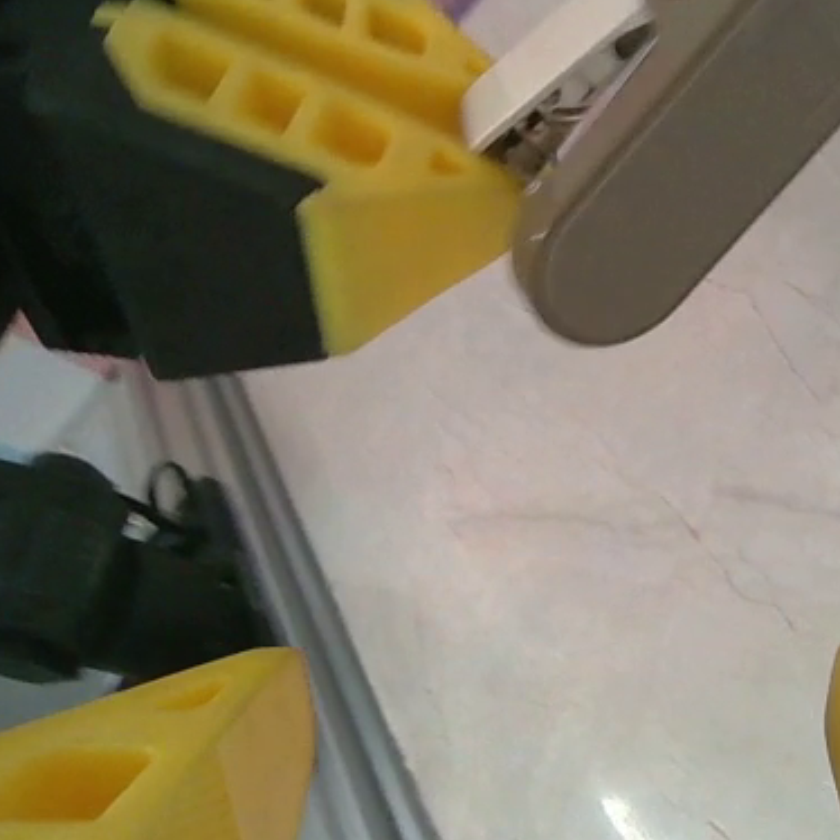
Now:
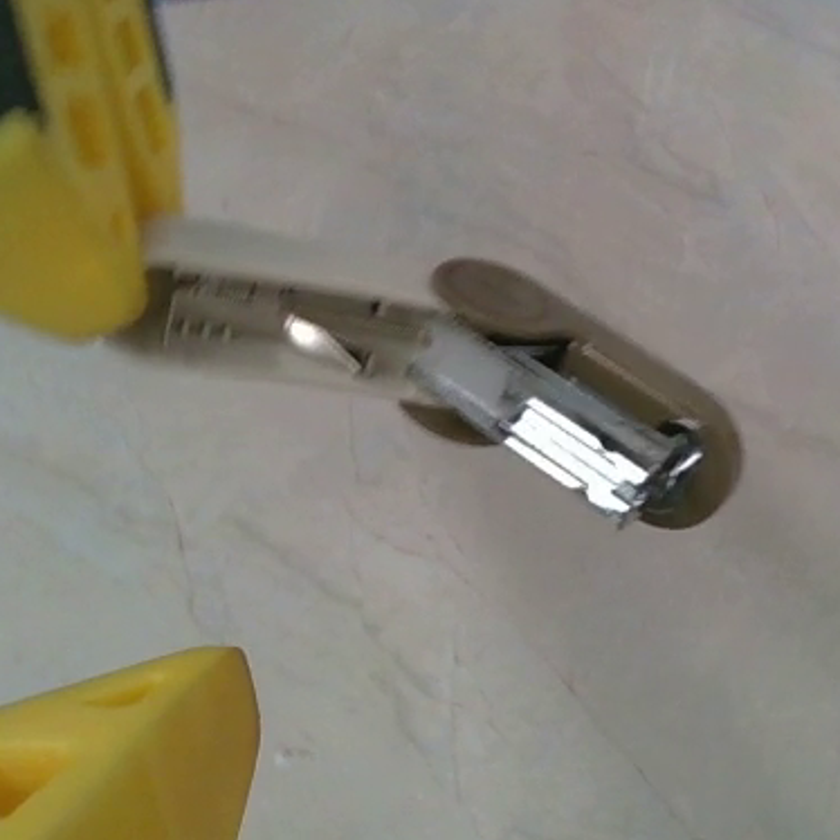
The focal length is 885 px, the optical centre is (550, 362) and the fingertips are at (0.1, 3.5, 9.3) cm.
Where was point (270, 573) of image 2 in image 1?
[785, 524]
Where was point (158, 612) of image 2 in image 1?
[706, 600]
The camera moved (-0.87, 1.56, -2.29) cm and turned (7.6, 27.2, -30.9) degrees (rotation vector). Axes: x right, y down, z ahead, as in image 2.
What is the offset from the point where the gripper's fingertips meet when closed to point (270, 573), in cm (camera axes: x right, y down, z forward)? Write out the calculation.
In image 1: (785, 524)
Lens distortion: small
Corrected for the turn = (785, 524) rotated by (-7.6, -27.2, 30.9) degrees = (220, 637)
Shift in y = 637 − 573 = 64 px
Pixels from centre = 637 − 362 = 275 px
Depth = (focal length × move down − pixels from centre × move ahead) ÷ shift = (885 × 1.56 − 275 × (-2.29)) ÷ 64 = (1380.6 − (-629.75)) ÷ 64 = 2010.35 ÷ 64 = 31.4 cm
Right of the camera = (x − centre x) × depth ÷ focal length = (270 − 550) × 31.4 ÷ 885 = -9.9 cm
Down from the camera = (y − centre y) × depth ÷ focal length = (573 − 362) × 31.4 ÷ 885 = 7.5 cm
From the fingertips = (right, down, depth) − fingertips = (-9.9, 7.5, 31.4) − (0.1, 3.5, 9.3) = (-10.0, 4.0, 22.1) cm
Between the fingers? no
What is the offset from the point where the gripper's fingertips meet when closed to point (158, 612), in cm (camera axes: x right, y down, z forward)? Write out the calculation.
In image 1: (706, 600)
Lens distortion: small
Corrected for the turn = (706, 600) rotated by (-7.6, -27.2, 30.9) degrees = (93, 681)
Shift in y = 681 − 612 = 69 px
Pixels from centre = 681 − 362 = 319 px
Depth = (focal length × move down − pixels from centre × move ahead) ÷ shift = (885 × 1.56 − 319 × (-2.29)) ÷ 69 = (1380.6 − (-730.51)) ÷ 69 = 2111.11 ÷ 69 = 30.6 cm
Right of the camera ≈ -13.7 cm
Down from the camera ≈ 8.7 cm
From the fingertips = (right, down, depth) − fingertips = (-13.7, 8.7, 30.6) − (0.1, 3.5, 9.3) = (-13.8, 5.2, 21.3) cm
Between the fingers? no
